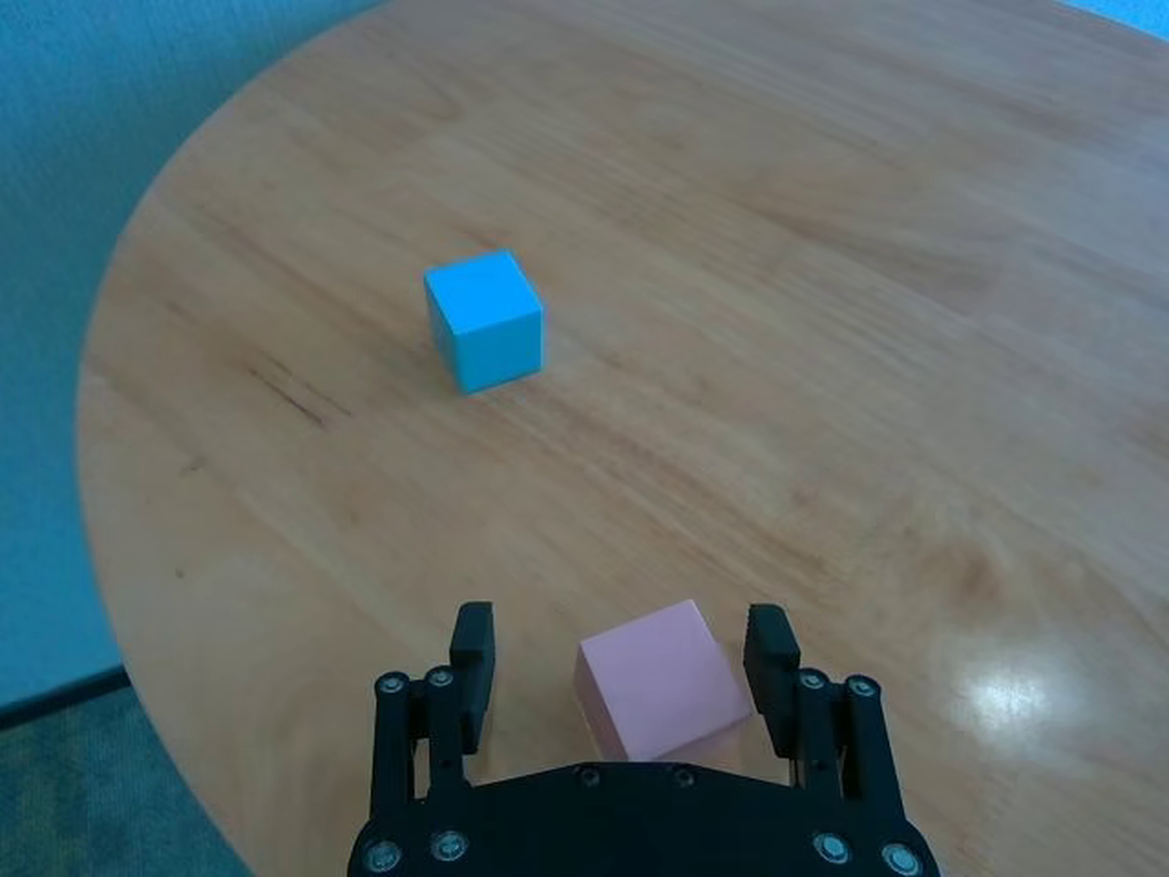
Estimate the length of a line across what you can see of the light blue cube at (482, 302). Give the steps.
Real size ≈ 4.1 cm
Endpoints: (471, 260), (503, 382)
Size in pixels = sqrt((503 - 471)^2 + (382 - 260)^2) = 126 px
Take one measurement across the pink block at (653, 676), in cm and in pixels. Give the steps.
Real size ≈ 2.8 cm
Endpoints: (630, 622), (683, 745)
Size in pixels = sqrt((683 - 630)^2 + (745 - 622)^2) = 134 px
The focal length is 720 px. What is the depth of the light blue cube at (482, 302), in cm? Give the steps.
Distance = focal length * real size / size in pixels = 720 * 4.1 / 126 = 23.4 cm
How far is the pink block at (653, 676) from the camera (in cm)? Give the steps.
Distance = focal length * real size / size in pixels = 720 * 2.8 / 134 = 15.0 cm
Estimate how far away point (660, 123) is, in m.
0.345
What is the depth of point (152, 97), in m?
0.418
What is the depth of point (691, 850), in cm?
9.5
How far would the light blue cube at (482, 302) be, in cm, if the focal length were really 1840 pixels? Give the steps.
Distance = focal length * real size / size in pixels = 1840 * 4.1 / 126 = 59.9 cm
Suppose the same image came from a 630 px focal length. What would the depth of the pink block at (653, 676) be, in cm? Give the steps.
Distance = focal length * real size / size in pixels = 630 * 2.8 / 134 = 13.2 cm
